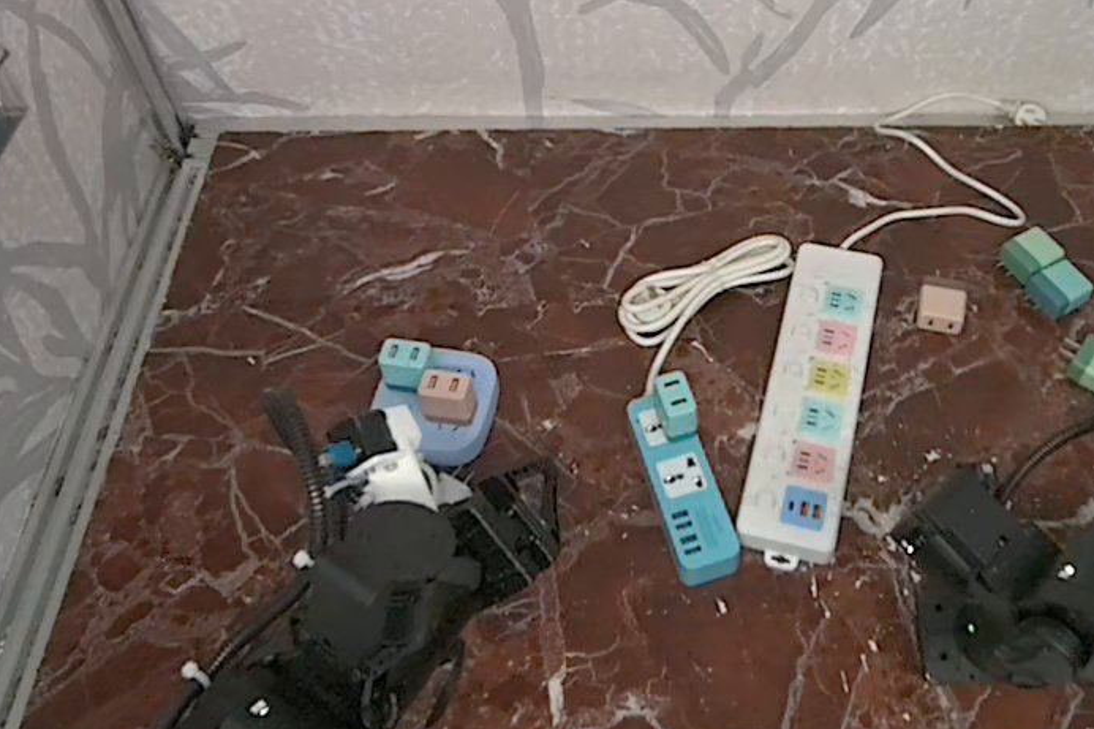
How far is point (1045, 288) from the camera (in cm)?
108.7
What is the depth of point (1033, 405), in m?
1.04
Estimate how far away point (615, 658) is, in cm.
89.0
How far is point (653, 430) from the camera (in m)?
0.98
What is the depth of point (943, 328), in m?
1.07
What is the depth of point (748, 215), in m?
1.17
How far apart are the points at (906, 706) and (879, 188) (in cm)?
51.9
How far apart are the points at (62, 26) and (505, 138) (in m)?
0.43
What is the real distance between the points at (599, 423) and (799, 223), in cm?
29.7
